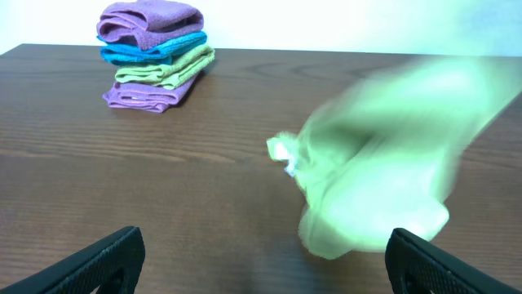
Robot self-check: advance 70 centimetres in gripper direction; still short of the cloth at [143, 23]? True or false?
false
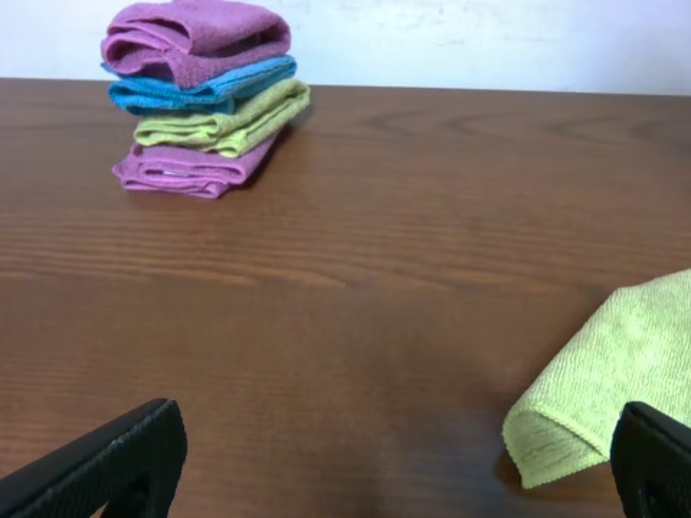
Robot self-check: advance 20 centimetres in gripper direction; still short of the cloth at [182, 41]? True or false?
true
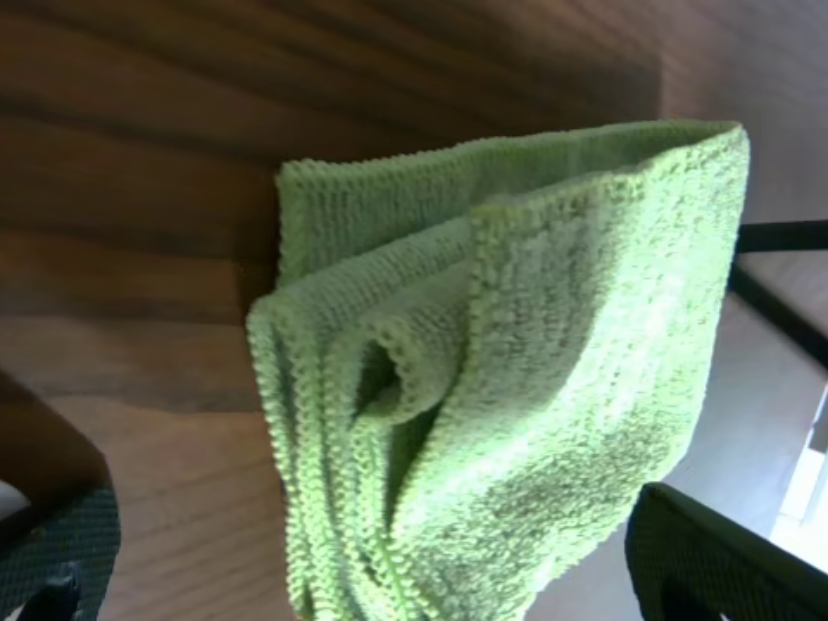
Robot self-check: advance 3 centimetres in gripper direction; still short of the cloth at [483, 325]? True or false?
false
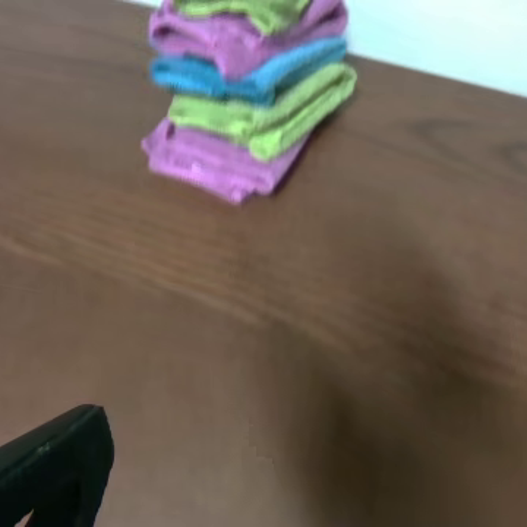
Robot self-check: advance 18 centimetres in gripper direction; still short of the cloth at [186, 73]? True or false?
true
